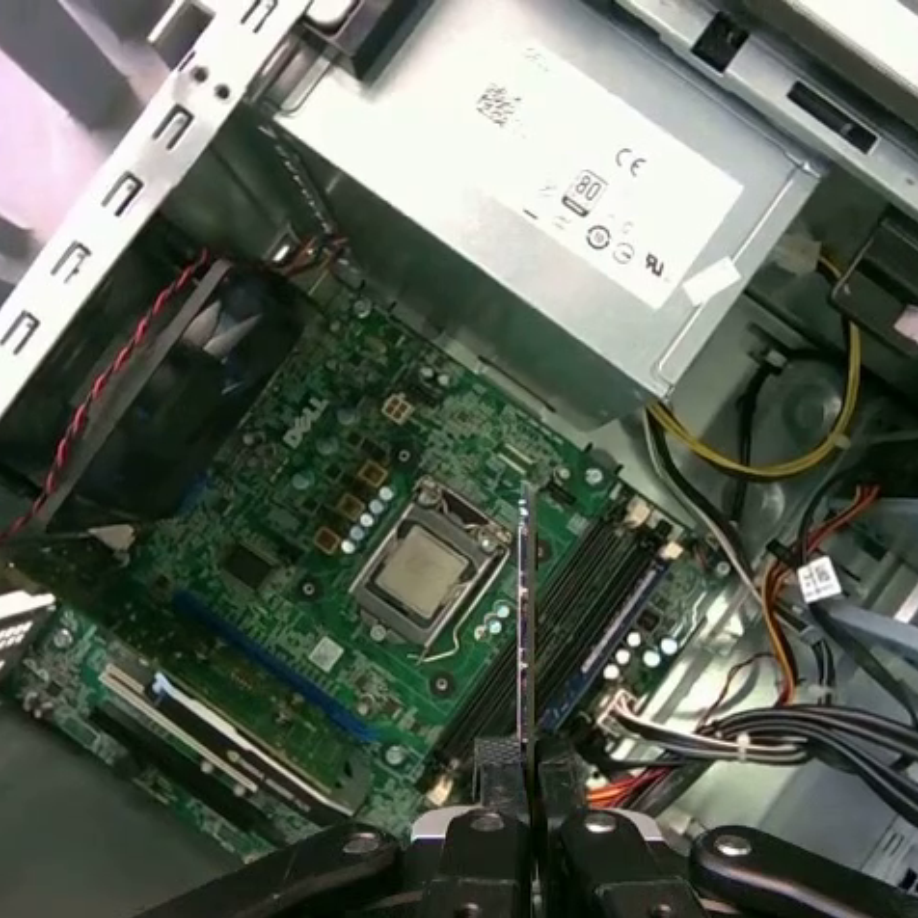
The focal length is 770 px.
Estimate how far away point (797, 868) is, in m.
0.10
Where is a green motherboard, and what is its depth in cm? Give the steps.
Location: (319, 612)
Opposite edges: (144, 787), (464, 366)
Span in the image = sqrt((464 - 144)**2 + (787 - 366)**2) = 529 px
Real span ~ 24.1 cm
Distance from the camera = focal length * real span / span in the image = 770 * 24.1 / 529 = 35.1 cm
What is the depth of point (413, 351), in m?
0.35
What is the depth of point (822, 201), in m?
0.24
